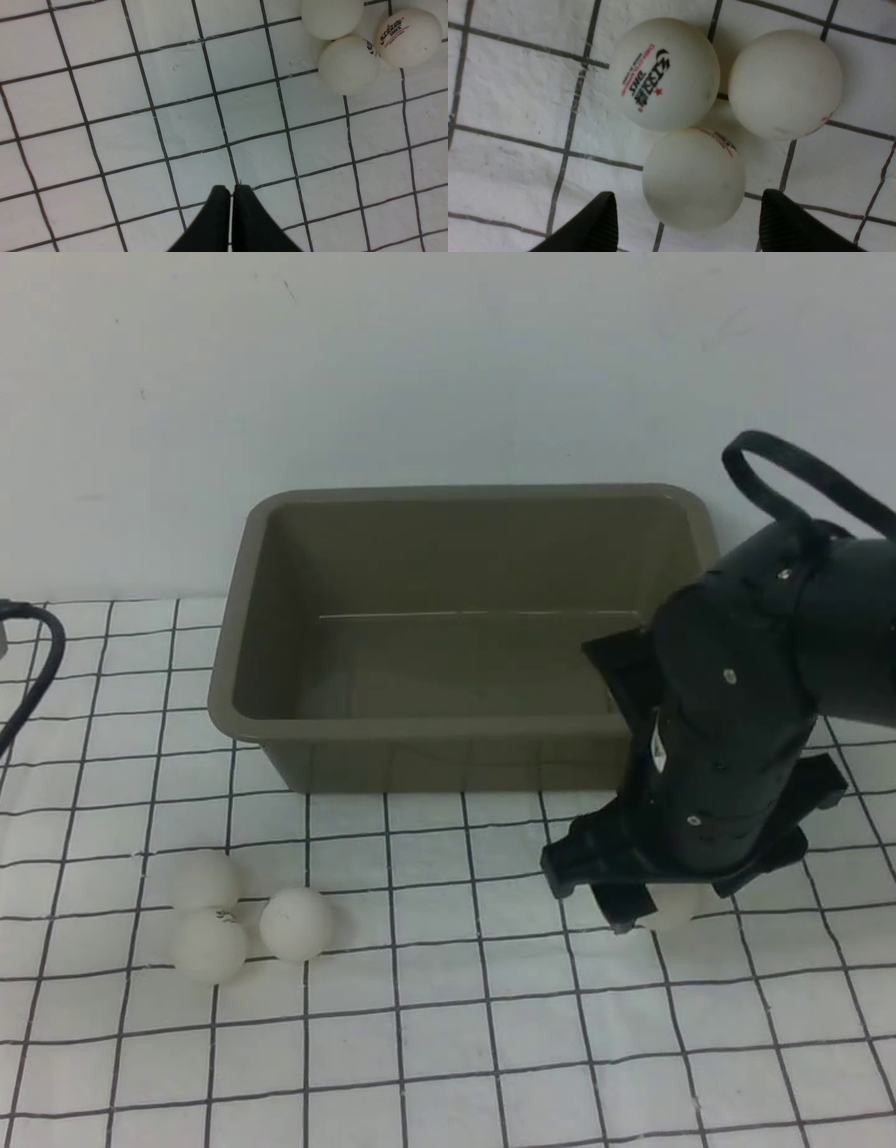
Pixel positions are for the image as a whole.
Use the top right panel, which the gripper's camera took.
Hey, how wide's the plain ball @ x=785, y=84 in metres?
In reality, the plain ball @ x=785, y=84 is 0.038 m wide.

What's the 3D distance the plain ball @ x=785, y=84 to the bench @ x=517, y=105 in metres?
Between the plain ball @ x=785, y=84 and the bench @ x=517, y=105, the distance is 0.106 m.

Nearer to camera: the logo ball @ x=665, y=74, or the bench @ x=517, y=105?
Of the two, the logo ball @ x=665, y=74 and the bench @ x=517, y=105, the one nearest the camera is the logo ball.

